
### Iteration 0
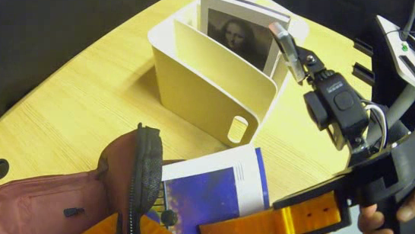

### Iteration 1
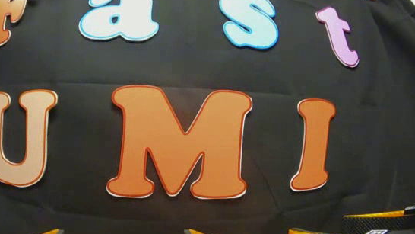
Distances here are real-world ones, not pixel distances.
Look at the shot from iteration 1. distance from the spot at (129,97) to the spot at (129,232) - 17.3 inches.
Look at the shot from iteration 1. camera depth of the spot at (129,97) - 24.7 inches.
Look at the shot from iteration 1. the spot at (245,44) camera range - 30.6 inches.
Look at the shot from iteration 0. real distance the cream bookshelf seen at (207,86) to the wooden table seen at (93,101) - 11.7 inches.
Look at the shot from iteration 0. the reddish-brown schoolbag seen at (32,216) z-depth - 11.2 inches.
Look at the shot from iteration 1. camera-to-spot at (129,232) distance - 23.7 inches.
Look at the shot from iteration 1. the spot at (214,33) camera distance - 29.7 inches.
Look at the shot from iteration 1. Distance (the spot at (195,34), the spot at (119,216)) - 26.0 inches.
